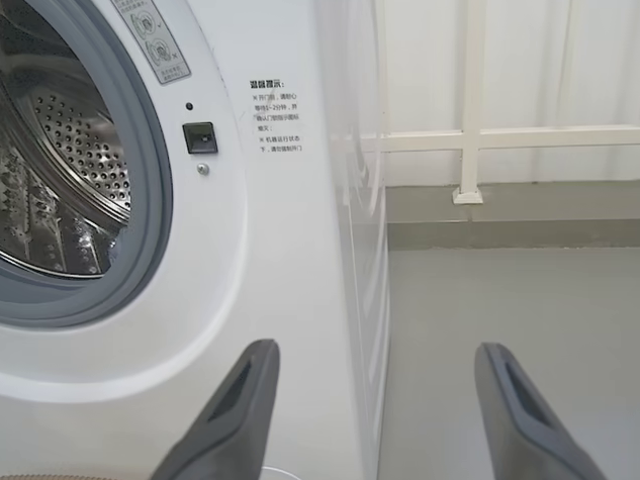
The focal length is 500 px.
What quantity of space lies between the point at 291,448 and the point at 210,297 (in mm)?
165

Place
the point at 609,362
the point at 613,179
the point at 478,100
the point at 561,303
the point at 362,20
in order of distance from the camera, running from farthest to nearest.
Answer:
1. the point at 613,179
2. the point at 478,100
3. the point at 561,303
4. the point at 609,362
5. the point at 362,20

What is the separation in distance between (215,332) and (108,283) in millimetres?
99

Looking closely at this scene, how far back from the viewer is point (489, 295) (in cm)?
90.2

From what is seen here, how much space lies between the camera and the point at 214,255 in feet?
1.295

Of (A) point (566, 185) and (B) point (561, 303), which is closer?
(B) point (561, 303)

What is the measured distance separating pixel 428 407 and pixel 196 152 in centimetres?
49.4

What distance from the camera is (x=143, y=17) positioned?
0.324 m

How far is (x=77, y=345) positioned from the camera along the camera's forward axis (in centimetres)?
46.6

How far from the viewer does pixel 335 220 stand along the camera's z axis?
1.137 ft

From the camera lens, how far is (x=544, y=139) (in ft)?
3.360

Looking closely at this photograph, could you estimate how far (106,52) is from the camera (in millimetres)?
336

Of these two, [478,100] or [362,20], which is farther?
[478,100]

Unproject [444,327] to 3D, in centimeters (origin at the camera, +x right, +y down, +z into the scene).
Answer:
(21.3, 15.3, 83.3)

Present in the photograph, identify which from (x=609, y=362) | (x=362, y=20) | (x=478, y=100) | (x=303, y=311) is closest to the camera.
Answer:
(x=303, y=311)

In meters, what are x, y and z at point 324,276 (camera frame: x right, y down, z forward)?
(0.003, 0.027, 0.366)

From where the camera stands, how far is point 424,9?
0.978 metres

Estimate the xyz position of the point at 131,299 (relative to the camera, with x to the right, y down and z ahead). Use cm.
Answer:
(-16.1, 5.2, 43.4)

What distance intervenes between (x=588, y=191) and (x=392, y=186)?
46.3 centimetres

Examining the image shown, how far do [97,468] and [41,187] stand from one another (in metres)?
0.343

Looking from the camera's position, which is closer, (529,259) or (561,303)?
(561,303)

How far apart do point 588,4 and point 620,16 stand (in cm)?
6.8

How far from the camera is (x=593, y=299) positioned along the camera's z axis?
2.796 ft
